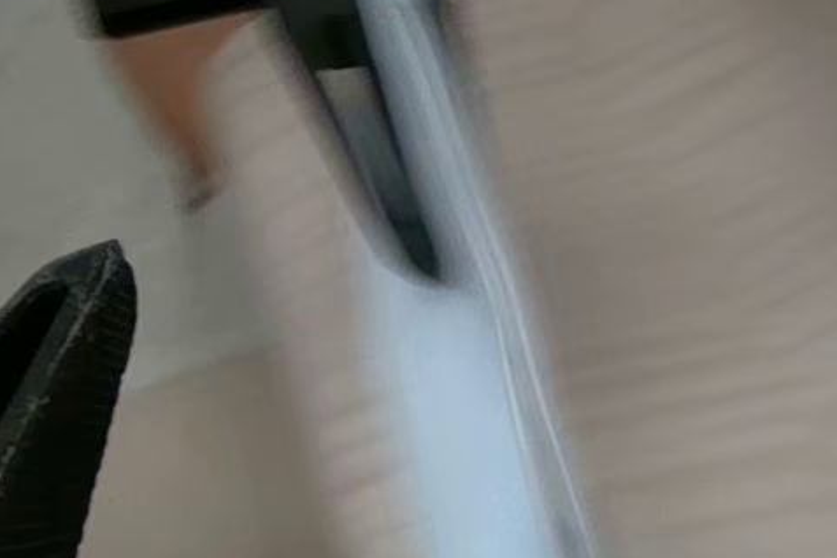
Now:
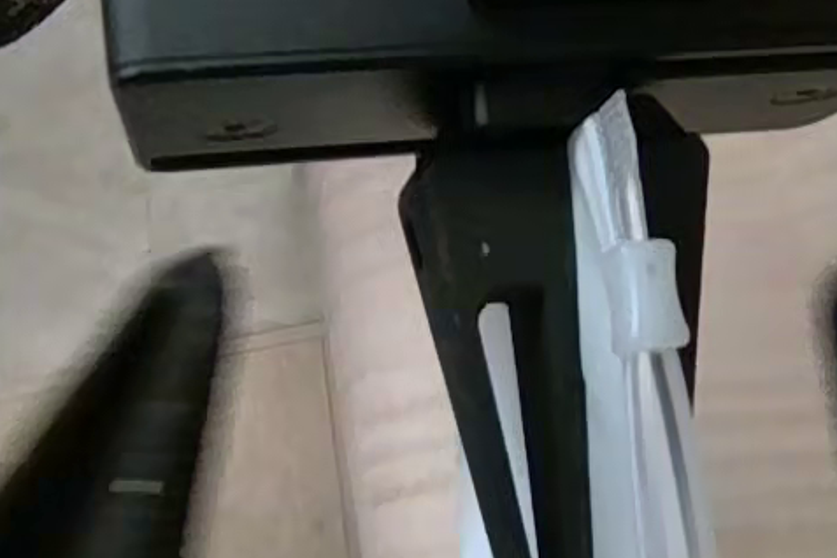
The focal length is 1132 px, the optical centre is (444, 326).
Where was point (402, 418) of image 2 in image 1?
[360, 411]
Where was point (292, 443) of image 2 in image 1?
[216, 491]
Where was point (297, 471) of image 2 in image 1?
[225, 518]
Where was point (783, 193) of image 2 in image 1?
[669, 173]
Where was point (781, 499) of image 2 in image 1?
[705, 436]
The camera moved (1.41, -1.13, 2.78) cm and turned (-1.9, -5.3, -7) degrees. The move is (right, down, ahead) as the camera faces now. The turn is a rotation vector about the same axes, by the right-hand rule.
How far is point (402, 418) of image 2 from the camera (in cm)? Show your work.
Same point in image 1: (360, 411)
Lens distortion: small
With the camera's turn undone = (360, 411) rotated by (1.9, 5.3, 7) degrees = (457, 369)
Parallax in x = 457 - 402 = 55 px
Pixels from centre = 457 - 444 = 13 px
Depth = (focal length * move right - pixels from centre * move ahead) / parallax = (1132 * 1.41 - 13 * 2.78) / 55 = (1596.12 - 36.14) / 55 = 1559.98 / 55 = 28.4 cm
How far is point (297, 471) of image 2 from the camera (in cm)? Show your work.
Same point in image 1: (225, 518)
Lens distortion: small
With the camera's turn undone = (225, 518) rotated by (1.9, 5.3, 7) degrees = (314, 456)
Parallax in x = 314 - 297 = 17 px
Pixels from centre = 314 - 444 = -130 px
Depth = (focal length * move right - pixels from centre * move ahead) / parallax = (1132 * 1.41 - (-130) * 2.78) / 17 = (1596.12 - (-361.4)) / 17 = 1957.52 / 17 = 115.1 cm
